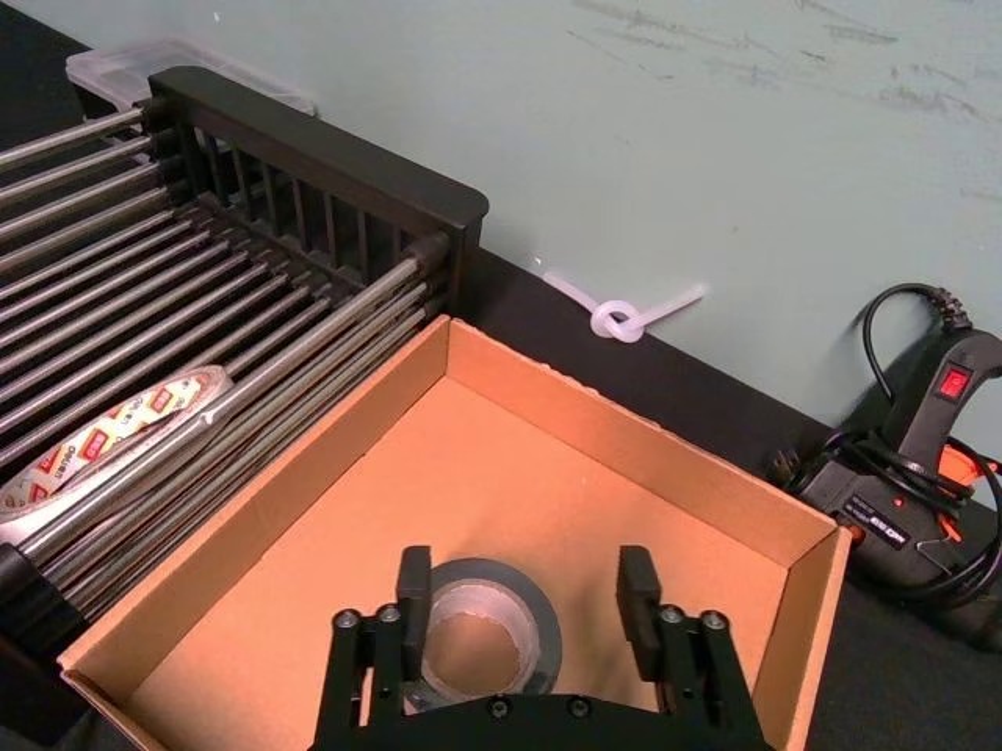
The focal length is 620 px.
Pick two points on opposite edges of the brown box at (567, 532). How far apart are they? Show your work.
Actual size ~ 23.8 cm
Endpoints: (196, 534), (844, 532)
Size in the image = sqrt((844 - 196)**2 + (534 - 532)**2) = 648 px
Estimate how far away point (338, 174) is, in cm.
28.9
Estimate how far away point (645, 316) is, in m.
0.341
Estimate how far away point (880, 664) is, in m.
0.245
